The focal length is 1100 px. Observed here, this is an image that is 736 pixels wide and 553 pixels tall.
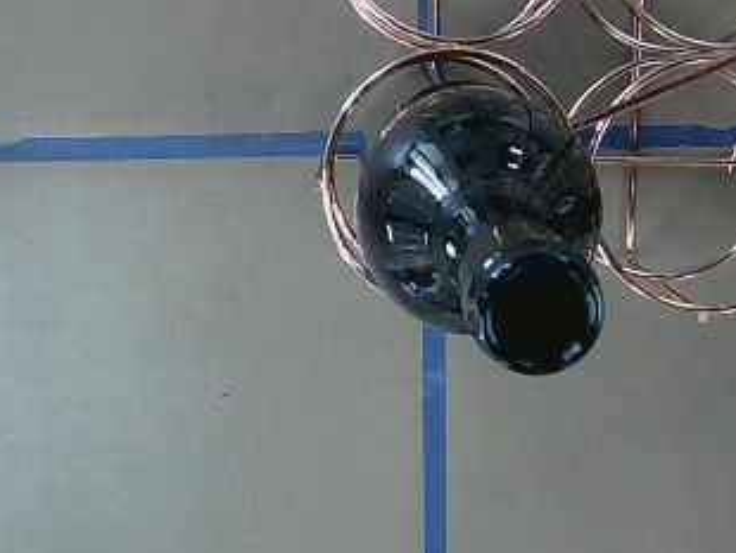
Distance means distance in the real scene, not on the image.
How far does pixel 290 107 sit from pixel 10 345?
0.520 ft

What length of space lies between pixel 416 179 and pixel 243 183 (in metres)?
0.179

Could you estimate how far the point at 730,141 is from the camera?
46.9 cm

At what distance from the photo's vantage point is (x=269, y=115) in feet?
1.530

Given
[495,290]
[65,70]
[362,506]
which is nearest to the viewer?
[495,290]

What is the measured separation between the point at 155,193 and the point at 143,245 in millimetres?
23

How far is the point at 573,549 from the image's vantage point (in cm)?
50.0

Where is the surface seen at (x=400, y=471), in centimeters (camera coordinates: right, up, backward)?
(1.4, -8.6, -49.4)

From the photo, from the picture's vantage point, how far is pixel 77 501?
1.623 ft

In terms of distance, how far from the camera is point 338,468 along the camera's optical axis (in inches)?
19.42

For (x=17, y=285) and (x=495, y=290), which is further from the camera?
(x=17, y=285)

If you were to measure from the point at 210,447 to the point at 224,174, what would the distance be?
4.74 inches

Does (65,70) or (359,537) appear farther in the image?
(359,537)

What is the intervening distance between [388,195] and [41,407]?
0.244 meters

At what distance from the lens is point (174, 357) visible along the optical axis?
1.588 ft

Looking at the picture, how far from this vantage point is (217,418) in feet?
1.604

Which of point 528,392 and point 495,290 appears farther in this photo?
point 528,392

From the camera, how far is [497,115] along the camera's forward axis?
312 millimetres

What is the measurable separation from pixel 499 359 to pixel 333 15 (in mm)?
269

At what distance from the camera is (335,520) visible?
497 mm

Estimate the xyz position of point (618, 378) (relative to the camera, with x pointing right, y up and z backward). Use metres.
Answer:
(0.110, -0.045, -0.487)

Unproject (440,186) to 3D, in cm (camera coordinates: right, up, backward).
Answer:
(2.0, 2.5, -30.0)

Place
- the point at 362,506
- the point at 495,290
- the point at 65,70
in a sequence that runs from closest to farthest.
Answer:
1. the point at 495,290
2. the point at 65,70
3. the point at 362,506
